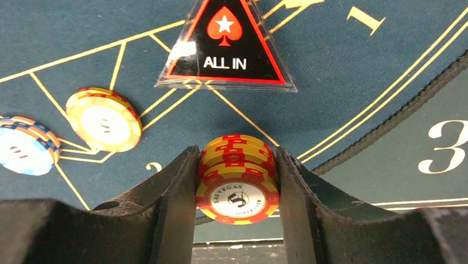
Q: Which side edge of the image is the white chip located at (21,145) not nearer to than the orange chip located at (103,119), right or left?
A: Right
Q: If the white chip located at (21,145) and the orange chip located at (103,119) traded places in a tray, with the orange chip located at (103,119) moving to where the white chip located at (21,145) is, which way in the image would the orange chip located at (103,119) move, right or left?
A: Left
